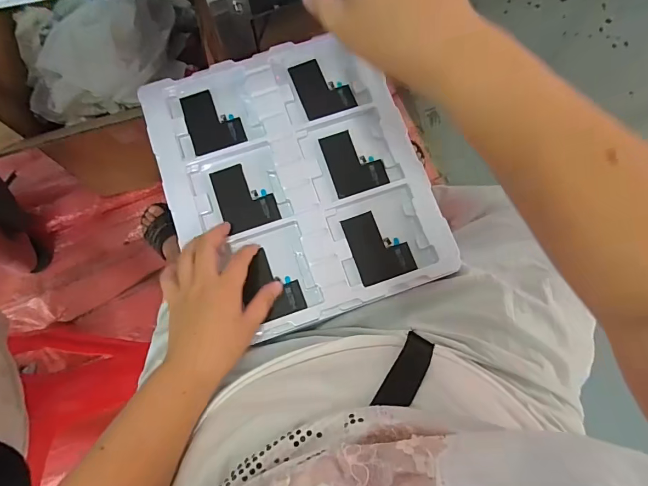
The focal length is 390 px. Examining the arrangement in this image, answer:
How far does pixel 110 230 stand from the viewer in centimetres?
98.5

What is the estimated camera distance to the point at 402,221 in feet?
1.42

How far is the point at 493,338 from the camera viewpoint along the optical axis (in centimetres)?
38.8

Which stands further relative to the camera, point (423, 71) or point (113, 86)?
point (113, 86)

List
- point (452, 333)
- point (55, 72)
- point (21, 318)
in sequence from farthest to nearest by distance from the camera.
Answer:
point (21, 318)
point (55, 72)
point (452, 333)

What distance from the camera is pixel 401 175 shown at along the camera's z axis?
1.438 ft

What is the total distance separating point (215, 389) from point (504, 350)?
0.27 metres

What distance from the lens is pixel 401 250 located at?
1.403 ft

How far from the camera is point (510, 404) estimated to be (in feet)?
1.03

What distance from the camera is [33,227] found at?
36.86 inches

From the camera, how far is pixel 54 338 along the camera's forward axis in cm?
89.6

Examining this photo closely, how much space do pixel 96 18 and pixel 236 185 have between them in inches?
20.53

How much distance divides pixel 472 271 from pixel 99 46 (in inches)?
28.58

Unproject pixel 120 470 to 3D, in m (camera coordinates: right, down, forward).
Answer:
(-0.138, 0.154, 0.266)

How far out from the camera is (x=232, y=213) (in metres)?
0.43

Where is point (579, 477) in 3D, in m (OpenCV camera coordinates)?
(0.097, 0.089, 0.149)

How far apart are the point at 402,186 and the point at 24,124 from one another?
0.75m

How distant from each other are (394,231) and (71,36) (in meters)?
0.69

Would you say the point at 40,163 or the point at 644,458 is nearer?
the point at 644,458

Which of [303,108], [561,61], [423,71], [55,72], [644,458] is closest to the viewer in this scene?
[644,458]

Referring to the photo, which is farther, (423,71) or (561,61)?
(561,61)

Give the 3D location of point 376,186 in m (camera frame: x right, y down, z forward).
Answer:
(0.059, -0.064, 0.441)

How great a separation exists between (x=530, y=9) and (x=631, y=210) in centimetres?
123.5
